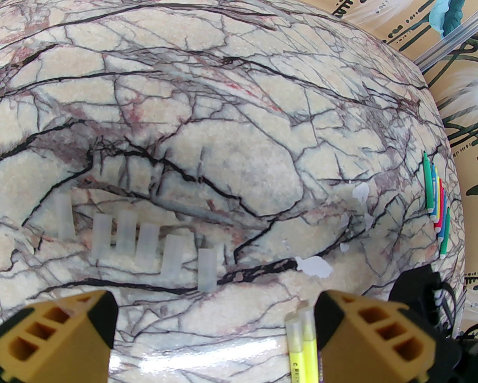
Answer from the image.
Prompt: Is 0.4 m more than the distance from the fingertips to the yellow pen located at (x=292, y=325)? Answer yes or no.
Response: yes

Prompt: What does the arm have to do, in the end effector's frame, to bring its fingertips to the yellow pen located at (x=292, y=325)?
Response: 0.080 m to the right; 0.128 m down; 0.053 m forward

